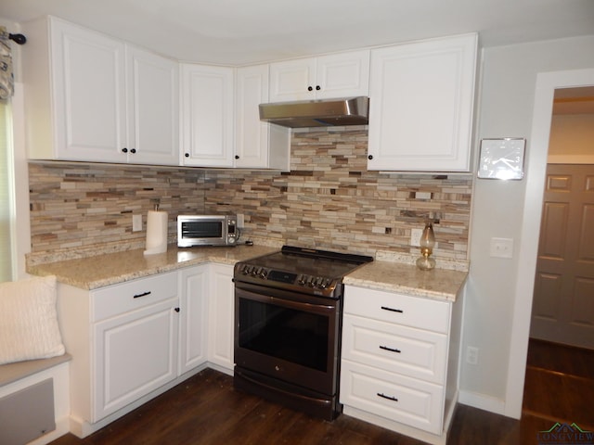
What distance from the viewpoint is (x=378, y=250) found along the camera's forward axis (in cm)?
272

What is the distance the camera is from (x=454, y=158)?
2.17 meters

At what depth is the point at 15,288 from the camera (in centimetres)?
201

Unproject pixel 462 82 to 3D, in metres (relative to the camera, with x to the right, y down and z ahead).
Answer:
(0.91, -0.77, 2.12)

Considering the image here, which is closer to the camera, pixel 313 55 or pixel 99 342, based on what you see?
pixel 99 342

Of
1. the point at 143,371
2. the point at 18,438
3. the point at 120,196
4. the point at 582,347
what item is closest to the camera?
the point at 18,438

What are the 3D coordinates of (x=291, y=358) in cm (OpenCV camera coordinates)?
(-3, 83, 236)

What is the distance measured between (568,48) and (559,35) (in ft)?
0.35

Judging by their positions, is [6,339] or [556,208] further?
[556,208]

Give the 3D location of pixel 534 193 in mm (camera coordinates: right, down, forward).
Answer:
(1381, -170, 2258)

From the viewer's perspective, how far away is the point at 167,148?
2.68m

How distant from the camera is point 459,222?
2.46 m

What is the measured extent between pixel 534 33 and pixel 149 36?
213 cm

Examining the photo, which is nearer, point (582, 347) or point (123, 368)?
point (123, 368)

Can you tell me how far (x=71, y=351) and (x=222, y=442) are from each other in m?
0.95

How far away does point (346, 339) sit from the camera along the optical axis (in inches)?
87.8

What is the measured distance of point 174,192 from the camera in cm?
317

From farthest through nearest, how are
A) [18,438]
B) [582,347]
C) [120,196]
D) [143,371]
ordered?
[582,347]
[120,196]
[143,371]
[18,438]

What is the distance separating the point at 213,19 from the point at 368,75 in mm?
945

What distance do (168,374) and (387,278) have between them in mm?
1515

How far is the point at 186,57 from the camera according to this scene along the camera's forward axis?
104 inches

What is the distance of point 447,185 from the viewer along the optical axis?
2.47 meters

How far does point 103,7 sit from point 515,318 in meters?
2.84
